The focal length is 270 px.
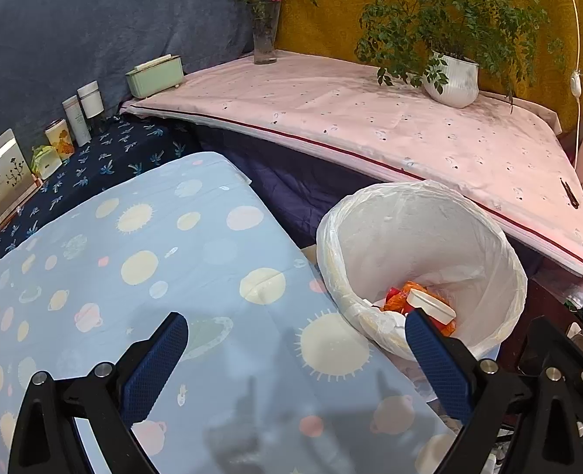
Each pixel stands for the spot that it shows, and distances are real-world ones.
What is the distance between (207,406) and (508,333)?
28.8 cm

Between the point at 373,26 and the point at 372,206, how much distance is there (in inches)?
20.98

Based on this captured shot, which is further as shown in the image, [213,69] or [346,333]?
[213,69]

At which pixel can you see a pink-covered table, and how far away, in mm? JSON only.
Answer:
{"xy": [380, 124], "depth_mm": 449}

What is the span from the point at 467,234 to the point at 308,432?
1.074 ft

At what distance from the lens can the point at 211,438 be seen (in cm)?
16.5

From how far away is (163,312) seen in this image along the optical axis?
0.250m

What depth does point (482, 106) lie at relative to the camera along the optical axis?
22.78 inches

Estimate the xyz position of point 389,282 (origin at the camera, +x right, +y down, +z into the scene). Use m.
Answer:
(0.177, 0.082, 0.456)

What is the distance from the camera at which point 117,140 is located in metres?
0.673

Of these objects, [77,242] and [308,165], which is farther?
[308,165]

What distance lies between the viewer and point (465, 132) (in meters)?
0.442

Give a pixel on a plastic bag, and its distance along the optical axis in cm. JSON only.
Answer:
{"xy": [488, 250], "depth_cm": 29.3}

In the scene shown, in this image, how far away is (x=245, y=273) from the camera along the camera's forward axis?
280 mm

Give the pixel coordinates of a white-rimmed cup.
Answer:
(423, 303)

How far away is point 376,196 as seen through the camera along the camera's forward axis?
0.343 metres

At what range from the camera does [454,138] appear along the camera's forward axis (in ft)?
1.374

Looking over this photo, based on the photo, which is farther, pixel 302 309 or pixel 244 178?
pixel 244 178

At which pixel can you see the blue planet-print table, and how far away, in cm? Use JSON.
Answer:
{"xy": [141, 264], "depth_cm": 29.5}

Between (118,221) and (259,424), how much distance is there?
350mm

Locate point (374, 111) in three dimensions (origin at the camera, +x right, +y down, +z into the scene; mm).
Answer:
(174, -261, 496)
